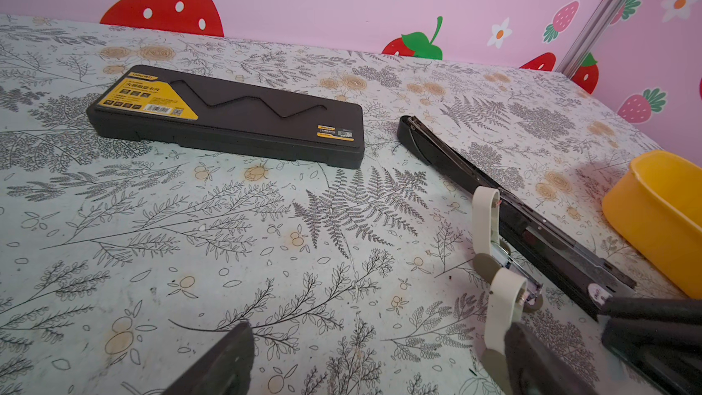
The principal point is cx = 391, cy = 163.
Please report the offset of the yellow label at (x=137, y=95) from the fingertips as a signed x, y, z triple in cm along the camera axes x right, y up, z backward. -23.2, 12.4, -17.0
